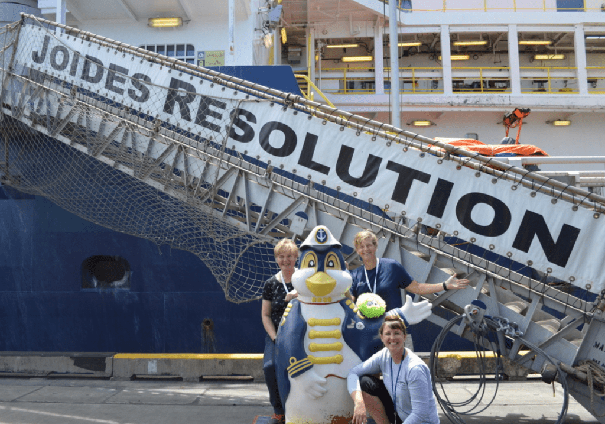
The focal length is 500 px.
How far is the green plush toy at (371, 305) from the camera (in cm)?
355.5
